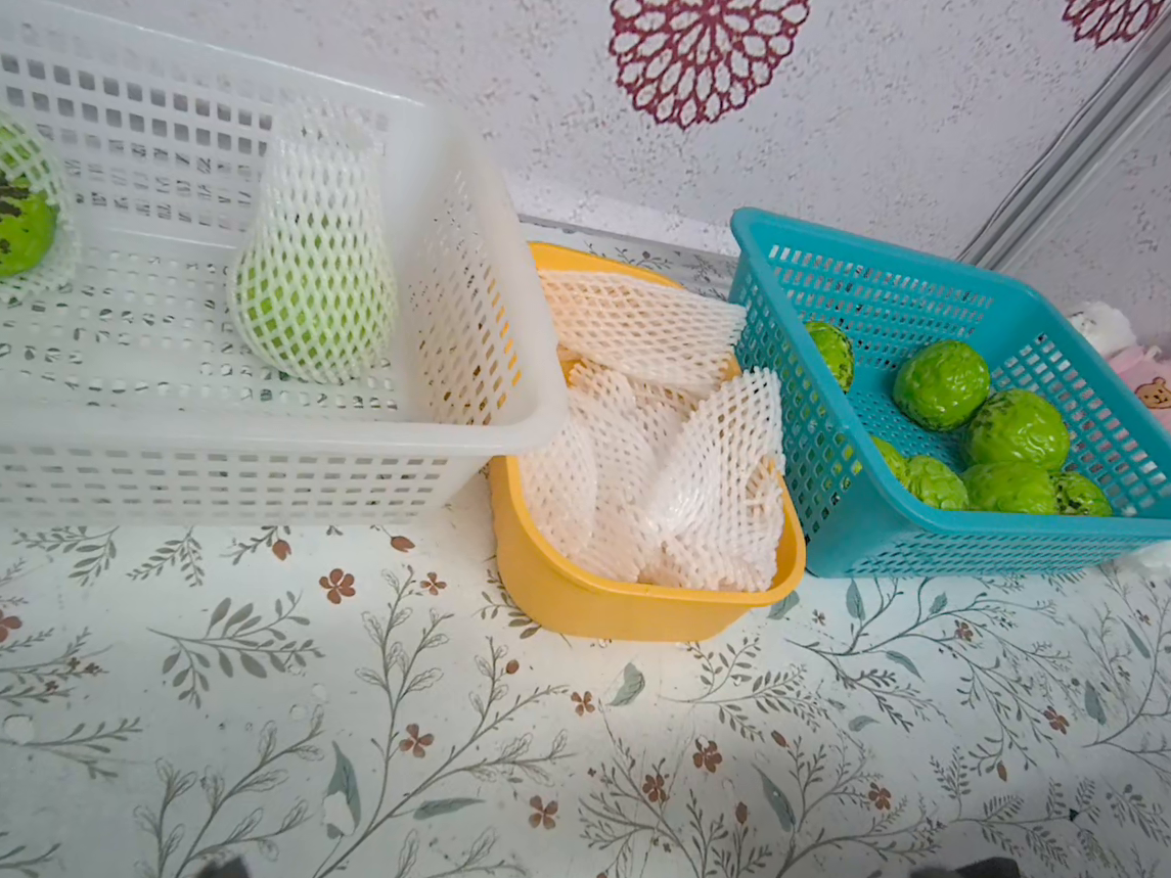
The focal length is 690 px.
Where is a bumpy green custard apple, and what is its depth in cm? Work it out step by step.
Pixel: (942, 386)
Endpoints: (914, 357), (972, 415)
Apparent span = √((972 − 914)² + (415 − 357)²) = 82 px
Actual span ≈ 6.5 cm
Depth = focal length × actual span ÷ apparent span = 690 × 6.5 ÷ 82 = 54.7 cm
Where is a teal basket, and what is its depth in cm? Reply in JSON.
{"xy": [901, 297], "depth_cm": 57.1}
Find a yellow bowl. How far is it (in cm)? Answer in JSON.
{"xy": [581, 604], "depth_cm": 31.3}
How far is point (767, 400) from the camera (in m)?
0.381
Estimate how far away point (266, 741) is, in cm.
27.2
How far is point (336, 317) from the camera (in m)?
0.336
